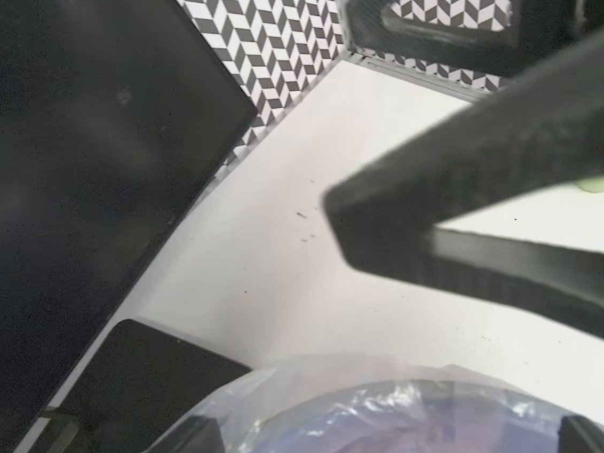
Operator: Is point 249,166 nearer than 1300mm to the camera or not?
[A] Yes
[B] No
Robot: [A] Yes
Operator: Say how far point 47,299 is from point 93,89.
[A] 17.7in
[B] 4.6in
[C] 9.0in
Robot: [B] 4.6in
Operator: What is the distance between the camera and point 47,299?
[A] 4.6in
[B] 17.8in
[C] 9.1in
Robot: [C] 9.1in
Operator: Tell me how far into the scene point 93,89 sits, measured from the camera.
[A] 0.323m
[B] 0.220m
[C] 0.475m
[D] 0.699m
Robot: [B] 0.220m
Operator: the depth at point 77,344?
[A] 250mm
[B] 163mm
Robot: [A] 250mm
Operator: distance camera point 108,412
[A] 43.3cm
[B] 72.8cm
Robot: [A] 43.3cm
